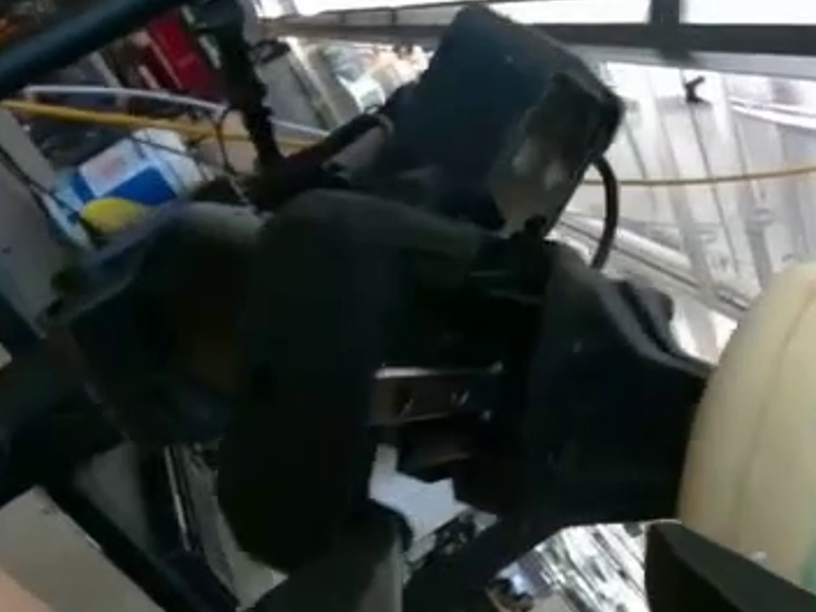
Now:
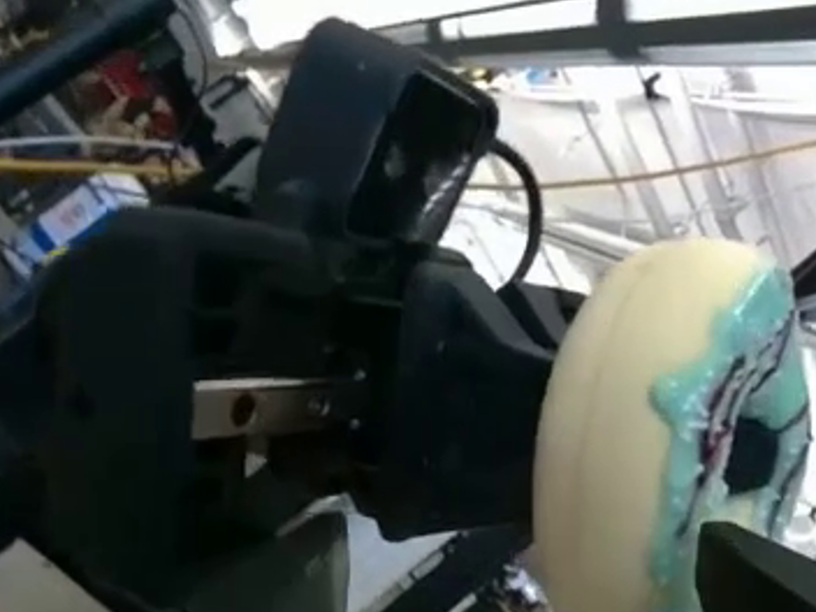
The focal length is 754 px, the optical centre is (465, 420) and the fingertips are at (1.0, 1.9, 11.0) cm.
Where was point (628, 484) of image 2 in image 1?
[792, 505]
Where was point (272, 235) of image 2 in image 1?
[447, 228]
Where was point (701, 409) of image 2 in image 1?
out of view
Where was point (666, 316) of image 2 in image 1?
out of view
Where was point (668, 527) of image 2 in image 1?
out of view
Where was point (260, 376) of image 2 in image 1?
[414, 365]
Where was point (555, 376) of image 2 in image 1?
[715, 390]
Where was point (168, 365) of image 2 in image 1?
[362, 354]
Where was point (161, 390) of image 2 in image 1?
[349, 378]
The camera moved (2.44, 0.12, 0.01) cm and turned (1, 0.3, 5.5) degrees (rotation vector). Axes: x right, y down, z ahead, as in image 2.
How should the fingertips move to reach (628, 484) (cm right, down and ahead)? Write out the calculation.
Same point in image 1: (792, 505)
Lens distortion: small
With the camera's turn undone = (792, 505) rotated by (-1, -0.3, -5.5) degrees = (795, 487)
Disparity in x = 795 − 628 = 167 px
Pixels from centre = 795 − 465 = 330 px
Depth = (focal length × move right − pixels from centre × move ahead) ÷ disparity = (754 × 2.44 − 330 × 0.01) ÷ 167 = (1839.76 − 3.3) ÷ 167 = 1836.46 ÷ 167 = 11.0 cm
Right of the camera = (x − centre x) × depth ÷ focal length = (628 − 465) × 11.0 ÷ 754 = 2.4 cm
Down from the camera = (y − centre y) × depth ÷ focal length = (484 − 420) × 11.0 ÷ 754 = 0.9 cm
From the fingertips = (right, down, depth) − fingertips = (2.4, 0.9, 11.0) − (1.0, 1.9, 11.0) = (1.4, -1.0, 0.0) cm
Would closing now pinch that exact spot? yes
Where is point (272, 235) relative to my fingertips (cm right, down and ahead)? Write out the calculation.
Same point in image 1: (447, 228)
Lens distortion: small
With the camera's turn undone = (447, 228) rotated by (-1, -0.3, -5.5) degrees = (426, 245)
Disparity in x = 426 − 272 = 154 px
Pixels from centre = 426 − 465 = -39 px
Depth = (focal length × move right − pixels from centre × move ahead) ÷ disparity = (754 × 2.44 − (-39) × 0.01) ÷ 154 = (1839.76 − (-0.39)) ÷ 154 = 1840.15 ÷ 154 = 11.9 cm
Right of the camera = (x − centre x) × depth ÷ focal length = (272 − 465) × 11.9 ÷ 754 = -3.0 cm
Down from the camera = (y − centre y) × depth ÷ focal length = (235 − 420) × 11.9 ÷ 754 = -2.9 cm
From the fingertips = (right, down, depth) − fingertips = (-3.0, -2.9, 11.9) − (1.0, 1.9, 11.0) = (-4.0, -4.8, 0.9) cm
Would closing now pinch that exact spot? no
